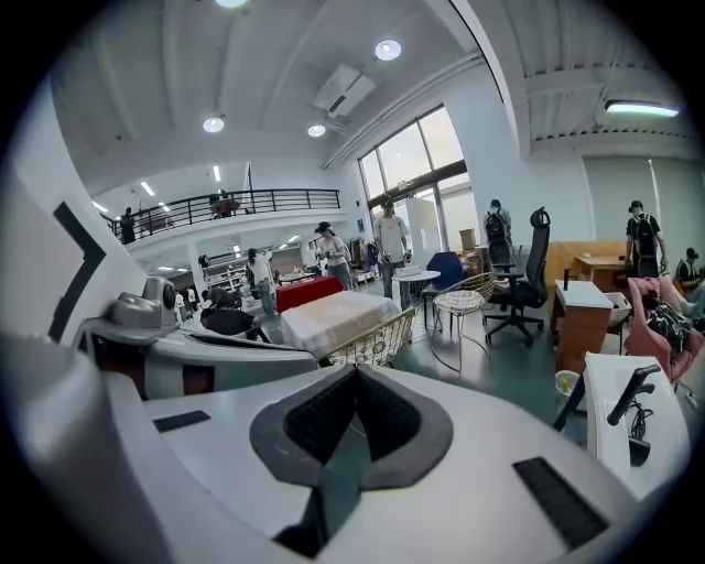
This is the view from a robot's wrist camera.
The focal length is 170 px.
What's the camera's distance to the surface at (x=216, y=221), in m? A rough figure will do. approx. 3.38 metres
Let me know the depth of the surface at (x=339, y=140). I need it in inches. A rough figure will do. approx. 185 inches
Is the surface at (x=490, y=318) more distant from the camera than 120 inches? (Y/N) N
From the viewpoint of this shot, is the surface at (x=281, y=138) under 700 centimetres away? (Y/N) Y
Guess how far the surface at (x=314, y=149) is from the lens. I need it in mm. approx. 4966 millimetres
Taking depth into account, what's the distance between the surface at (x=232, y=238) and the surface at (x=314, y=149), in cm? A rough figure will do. approx. 420 centimetres
